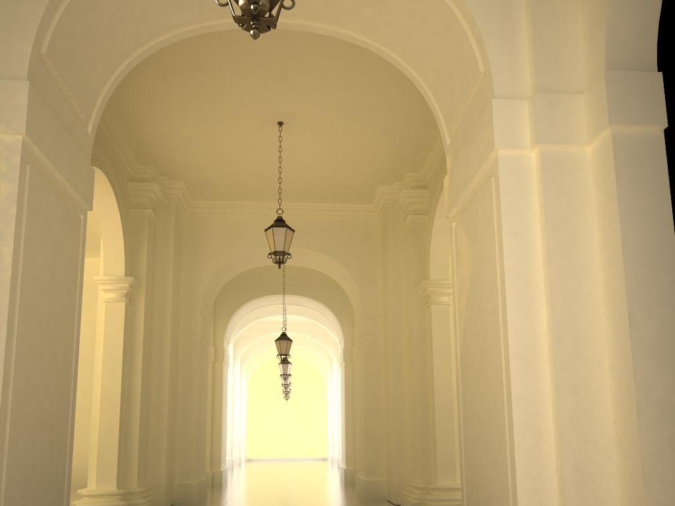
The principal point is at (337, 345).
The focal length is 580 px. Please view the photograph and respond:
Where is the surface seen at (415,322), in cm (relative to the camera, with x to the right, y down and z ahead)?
(152, -44, 1123)

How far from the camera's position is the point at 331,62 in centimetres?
817

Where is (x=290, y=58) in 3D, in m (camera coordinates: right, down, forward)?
(-0.66, -4.01, 8.09)

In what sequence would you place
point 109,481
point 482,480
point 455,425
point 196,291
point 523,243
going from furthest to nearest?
point 196,291 > point 455,425 > point 109,481 > point 482,480 > point 523,243

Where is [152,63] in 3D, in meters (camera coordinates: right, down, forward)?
(-2.62, -3.98, 8.16)

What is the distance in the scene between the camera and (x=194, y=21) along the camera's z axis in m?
5.82

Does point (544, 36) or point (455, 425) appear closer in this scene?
point (544, 36)

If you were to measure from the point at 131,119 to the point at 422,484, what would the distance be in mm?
8117

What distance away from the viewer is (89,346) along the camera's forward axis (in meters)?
16.8

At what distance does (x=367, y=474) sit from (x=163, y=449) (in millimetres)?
4274

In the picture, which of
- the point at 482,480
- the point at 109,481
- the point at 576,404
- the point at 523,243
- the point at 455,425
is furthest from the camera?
the point at 455,425

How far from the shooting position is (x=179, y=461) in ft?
39.9

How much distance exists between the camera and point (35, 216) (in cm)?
448

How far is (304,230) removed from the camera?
13.2 m

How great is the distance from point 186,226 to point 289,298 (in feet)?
17.9

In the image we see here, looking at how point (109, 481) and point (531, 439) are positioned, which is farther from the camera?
point (109, 481)

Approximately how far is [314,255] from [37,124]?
9227 millimetres

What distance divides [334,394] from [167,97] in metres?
22.2

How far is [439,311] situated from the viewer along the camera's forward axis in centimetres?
1095

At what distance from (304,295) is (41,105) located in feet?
43.1

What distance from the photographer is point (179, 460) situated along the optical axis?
40.0 feet

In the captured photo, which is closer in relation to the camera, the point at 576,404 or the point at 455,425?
the point at 576,404

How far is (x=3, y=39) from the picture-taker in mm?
4363
